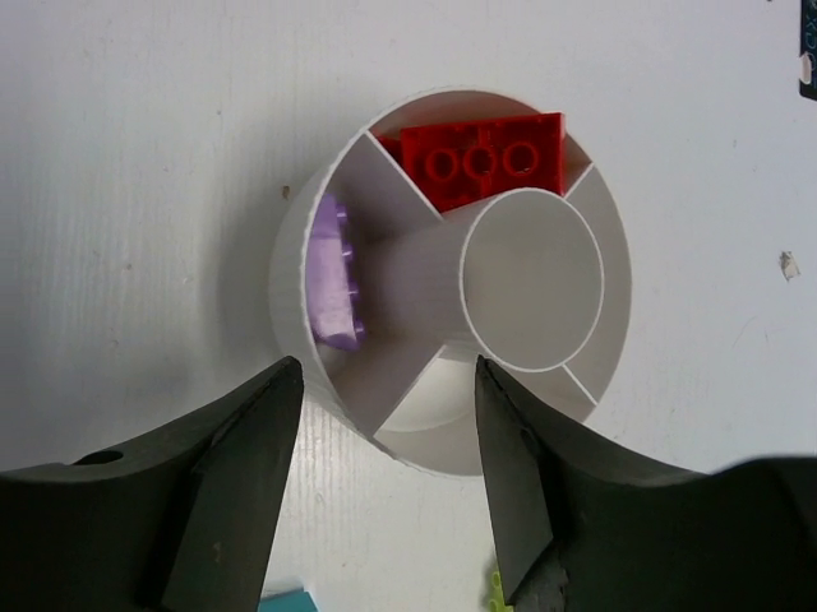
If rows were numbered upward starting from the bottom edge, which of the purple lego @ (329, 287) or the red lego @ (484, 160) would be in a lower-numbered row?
the purple lego
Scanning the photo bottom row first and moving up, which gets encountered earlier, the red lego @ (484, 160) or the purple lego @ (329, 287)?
the purple lego
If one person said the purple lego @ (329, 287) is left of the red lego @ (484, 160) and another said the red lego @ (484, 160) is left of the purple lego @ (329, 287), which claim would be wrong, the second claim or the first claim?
the second claim
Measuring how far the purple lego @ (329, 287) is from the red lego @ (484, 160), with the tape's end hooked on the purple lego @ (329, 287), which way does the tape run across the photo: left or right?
right
